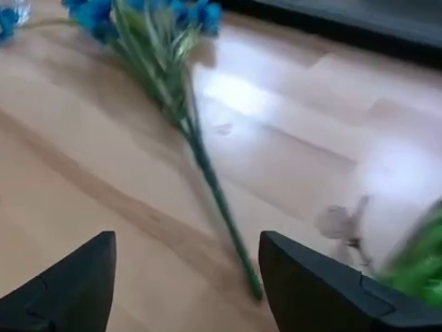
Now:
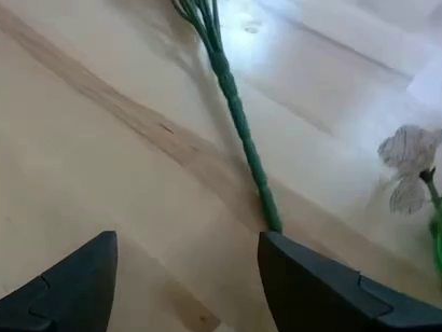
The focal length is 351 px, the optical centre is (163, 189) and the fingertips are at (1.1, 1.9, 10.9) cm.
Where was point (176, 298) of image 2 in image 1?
out of view
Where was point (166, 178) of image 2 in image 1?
[158, 260]
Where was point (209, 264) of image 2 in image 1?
[194, 331]
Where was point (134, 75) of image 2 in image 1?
[131, 174]
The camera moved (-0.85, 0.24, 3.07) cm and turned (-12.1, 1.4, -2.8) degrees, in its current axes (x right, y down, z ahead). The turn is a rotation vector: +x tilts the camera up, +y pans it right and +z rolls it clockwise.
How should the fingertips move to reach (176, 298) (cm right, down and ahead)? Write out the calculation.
Match in image 1: out of view, so can't triangulate
Depth ≈ 11.9 cm
Right of the camera = (x - centre x) * depth / focal length = (176 - 163) * 11.9 / 351 = 0.4 cm
Down from the camera = (y - centre y) * depth / focal length = (298 - 189) * 11.9 / 351 = 3.7 cm
From the fingertips = (right, down, depth) - fingertips = (0.4, 3.7, 11.9) - (1.1, 1.9, 10.9) = (-0.7, 1.8, 1.0) cm
Is that point where the fingertips would close? no
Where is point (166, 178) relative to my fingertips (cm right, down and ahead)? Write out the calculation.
Match in image 1: (158, 260)
Lens distortion: small
Without the rotation = (158, 260) rotated by (12.1, -1.4, 2.8) degrees = (148, 184)
Parallax in x = 148 - 166 = -18 px
Pixels from centre = 148 - 163 = -15 px
Depth = (focal length * move right - pixels from centre * move ahead) / parallax = (351 * (-0.85) - (-15) * 3.07) / (-18) = (-298.35 - (-46.05)) / (-18) = -252.3 / (-18) = 14.0 cm
Right of the camera = (x - centre x) * depth / focal length = (166 - 163) * 14.0 / 351 = 0.1 cm
Down from the camera = (y - centre y) * depth / focal length = (178 - 189) * 14.0 / 351 = -0.4 cm
From the fingertips = (right, down, depth) - fingertips = (0.1, -0.4, 14.0) - (1.1, 1.9, 10.9) = (-1.0, -2.3, 3.1) cm
Is that point where the fingertips would close? no
